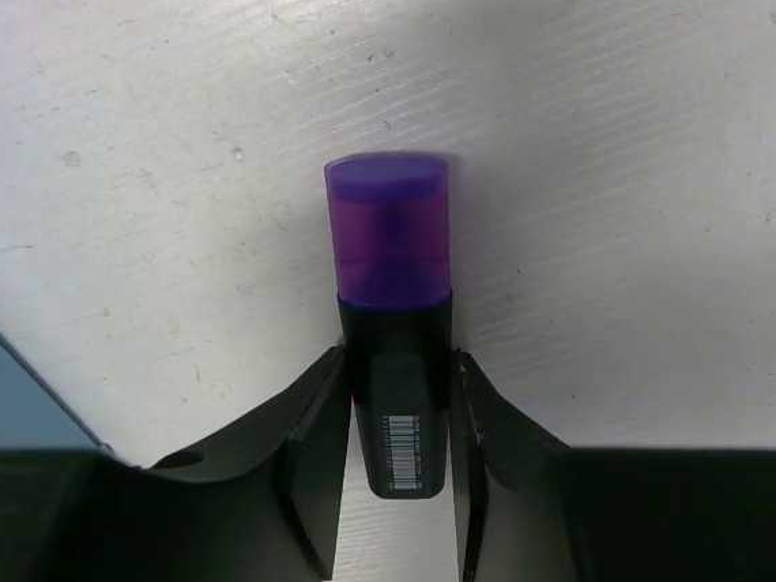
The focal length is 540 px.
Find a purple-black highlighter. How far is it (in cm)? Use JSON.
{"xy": [390, 195], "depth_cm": 10.9}
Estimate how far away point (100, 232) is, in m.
0.135
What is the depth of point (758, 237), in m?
0.125
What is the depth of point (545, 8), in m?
0.103
